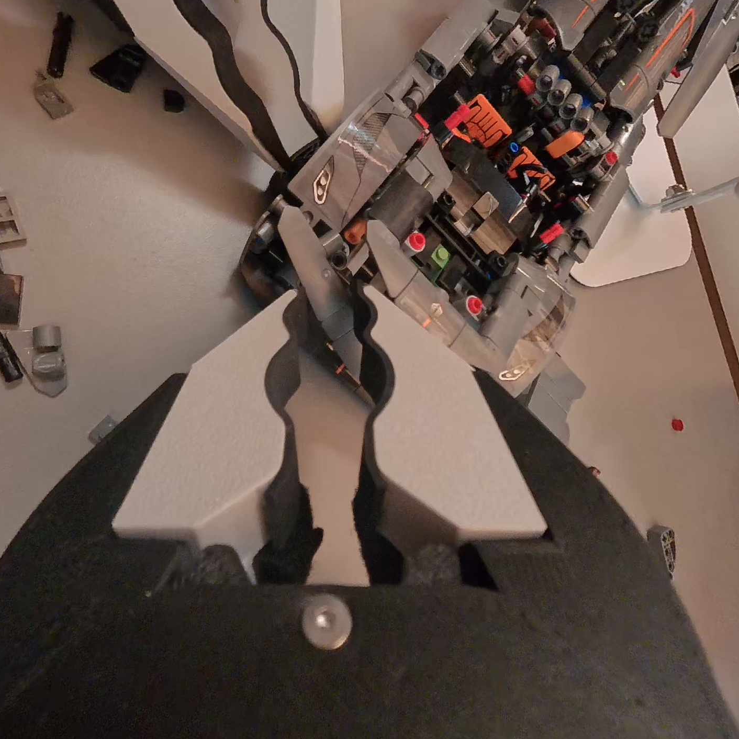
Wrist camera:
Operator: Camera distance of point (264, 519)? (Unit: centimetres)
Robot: 7.2 cm.
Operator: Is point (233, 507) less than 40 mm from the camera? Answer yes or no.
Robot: No.
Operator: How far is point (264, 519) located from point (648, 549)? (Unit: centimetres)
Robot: 5.8 cm.
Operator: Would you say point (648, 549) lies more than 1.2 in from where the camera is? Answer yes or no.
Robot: Yes.
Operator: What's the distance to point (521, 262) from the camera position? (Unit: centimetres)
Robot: 16.4 cm.
